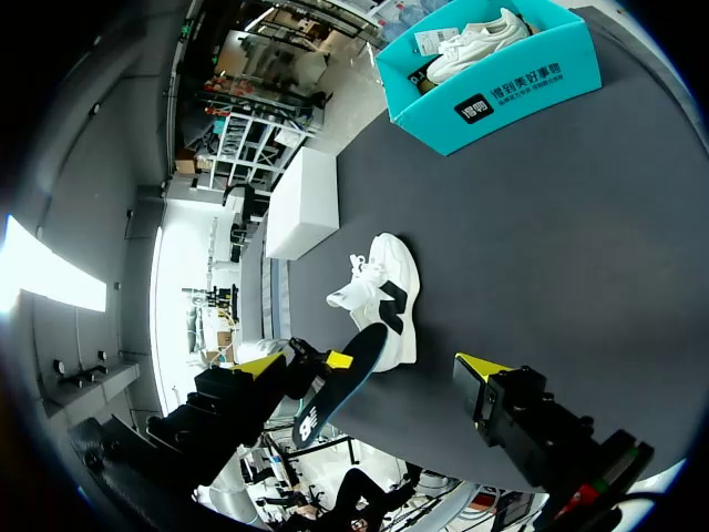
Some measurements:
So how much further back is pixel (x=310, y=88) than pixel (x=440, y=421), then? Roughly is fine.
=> 317 cm.
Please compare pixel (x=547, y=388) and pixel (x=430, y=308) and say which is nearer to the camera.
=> Pixel (x=547, y=388).
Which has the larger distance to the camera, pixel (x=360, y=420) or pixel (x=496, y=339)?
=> Pixel (x=360, y=420).
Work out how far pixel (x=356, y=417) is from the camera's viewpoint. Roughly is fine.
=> 61 cm.
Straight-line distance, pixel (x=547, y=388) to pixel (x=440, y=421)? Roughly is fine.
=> 23 cm.
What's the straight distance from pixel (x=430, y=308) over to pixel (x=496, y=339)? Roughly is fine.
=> 15 cm.
